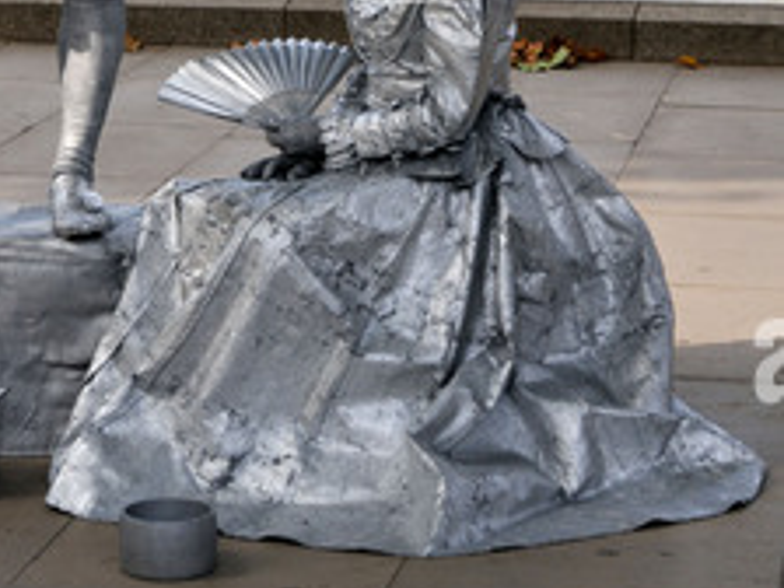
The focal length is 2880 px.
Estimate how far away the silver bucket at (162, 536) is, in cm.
450.8
